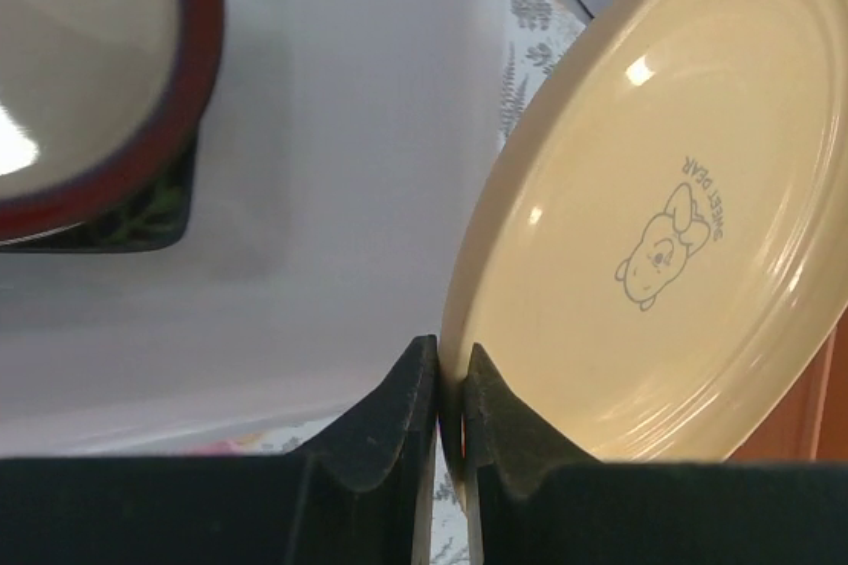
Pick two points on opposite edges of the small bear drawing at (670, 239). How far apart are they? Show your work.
Real span ~ 3.4 cm
Endpoints: (626, 294), (696, 208)
Span in pixels = sqrt((696 - 626)**2 + (294 - 208)**2) = 111 px
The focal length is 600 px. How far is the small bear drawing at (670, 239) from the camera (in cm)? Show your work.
Depth = focal length * real span / span in pixels = 600 * 3.4 / 111 = 18.4 cm
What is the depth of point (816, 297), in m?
0.231
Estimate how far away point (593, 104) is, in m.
0.138
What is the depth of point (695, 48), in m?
0.149
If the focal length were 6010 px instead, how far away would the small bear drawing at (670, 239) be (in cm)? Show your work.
Depth = focal length * real span / span in pixels = 6010 * 3.4 / 111 = 184.1 cm
